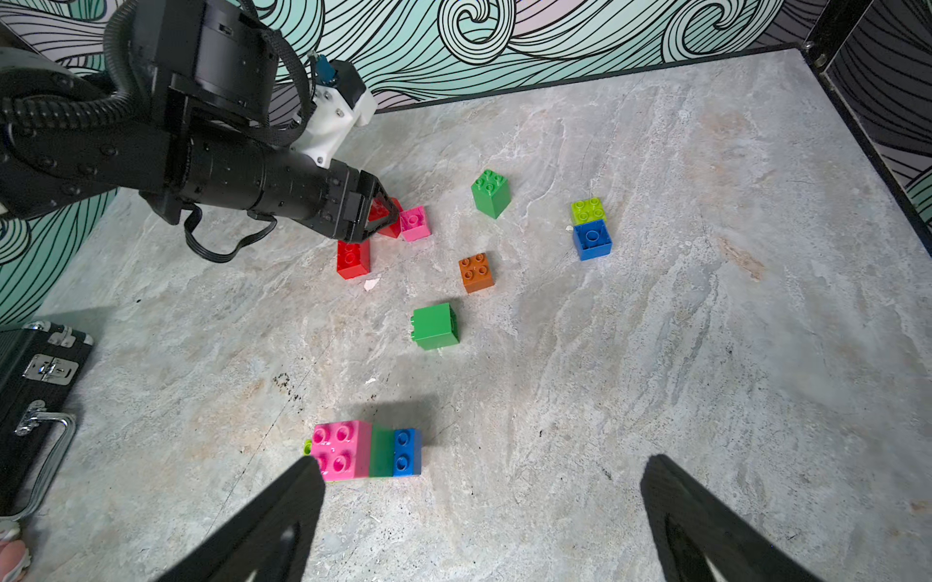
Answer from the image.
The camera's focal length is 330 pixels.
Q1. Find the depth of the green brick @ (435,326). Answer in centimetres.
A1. 33.1 centimetres, roughly.

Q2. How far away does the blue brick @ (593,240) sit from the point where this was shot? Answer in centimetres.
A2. About 35.7 centimetres.

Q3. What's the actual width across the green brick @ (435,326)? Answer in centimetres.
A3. The green brick @ (435,326): about 4.6 centimetres.

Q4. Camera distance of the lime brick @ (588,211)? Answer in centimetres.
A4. Estimated at 37.7 centimetres.

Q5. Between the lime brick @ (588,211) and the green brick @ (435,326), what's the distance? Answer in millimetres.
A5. ~212 millimetres

